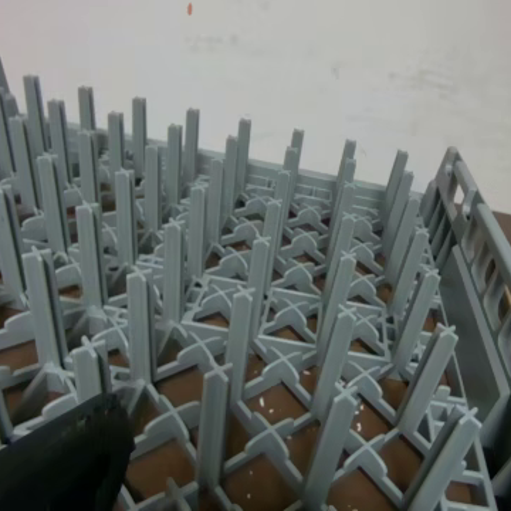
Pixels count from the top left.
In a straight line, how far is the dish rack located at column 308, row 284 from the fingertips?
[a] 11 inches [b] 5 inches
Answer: [a]
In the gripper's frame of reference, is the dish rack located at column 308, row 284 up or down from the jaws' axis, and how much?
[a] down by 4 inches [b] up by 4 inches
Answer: [a]
